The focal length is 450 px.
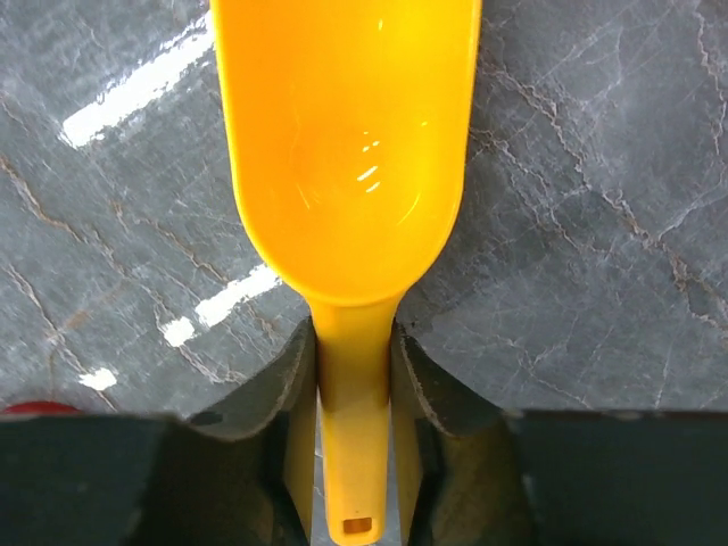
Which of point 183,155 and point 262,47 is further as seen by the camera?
point 183,155

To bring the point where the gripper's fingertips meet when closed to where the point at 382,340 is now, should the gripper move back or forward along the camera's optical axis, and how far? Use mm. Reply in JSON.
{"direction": "back", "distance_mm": 19}

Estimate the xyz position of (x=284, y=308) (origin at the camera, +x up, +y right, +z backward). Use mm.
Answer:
(-13, -29, -165)

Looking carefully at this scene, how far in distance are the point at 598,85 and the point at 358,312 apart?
0.356ft

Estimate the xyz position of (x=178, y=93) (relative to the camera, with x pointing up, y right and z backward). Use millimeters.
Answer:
(59, -60, -145)

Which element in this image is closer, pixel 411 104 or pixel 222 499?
pixel 222 499

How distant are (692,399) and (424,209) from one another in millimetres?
145

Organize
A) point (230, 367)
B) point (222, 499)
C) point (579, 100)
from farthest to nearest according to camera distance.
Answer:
point (230, 367) → point (579, 100) → point (222, 499)

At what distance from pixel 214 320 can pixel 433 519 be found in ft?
0.40

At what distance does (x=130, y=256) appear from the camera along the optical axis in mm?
160

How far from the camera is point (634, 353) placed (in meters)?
0.17

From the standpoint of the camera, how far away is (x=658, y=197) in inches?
6.06

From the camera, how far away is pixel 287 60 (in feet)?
0.35

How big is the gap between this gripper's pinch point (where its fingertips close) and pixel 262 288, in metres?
0.04

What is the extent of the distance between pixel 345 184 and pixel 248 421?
0.07 m

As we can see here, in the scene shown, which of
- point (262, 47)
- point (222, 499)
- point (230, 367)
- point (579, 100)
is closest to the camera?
point (222, 499)

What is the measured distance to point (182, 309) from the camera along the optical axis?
16.6 cm

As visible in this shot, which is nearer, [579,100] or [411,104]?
[411,104]

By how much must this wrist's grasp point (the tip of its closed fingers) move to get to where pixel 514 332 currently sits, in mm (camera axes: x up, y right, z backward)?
(-1, 60, -19)

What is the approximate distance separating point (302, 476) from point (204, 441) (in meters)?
0.06

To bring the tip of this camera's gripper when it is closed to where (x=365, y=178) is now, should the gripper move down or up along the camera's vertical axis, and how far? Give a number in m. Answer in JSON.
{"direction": "up", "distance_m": 0.046}

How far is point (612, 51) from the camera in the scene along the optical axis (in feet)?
0.46

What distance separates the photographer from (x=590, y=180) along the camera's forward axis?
0.500 ft

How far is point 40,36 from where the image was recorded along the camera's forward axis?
14.0 cm

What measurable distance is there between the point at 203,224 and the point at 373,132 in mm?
75

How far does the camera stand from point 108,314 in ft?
0.55

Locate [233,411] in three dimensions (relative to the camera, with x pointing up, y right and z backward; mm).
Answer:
(-25, -24, -82)
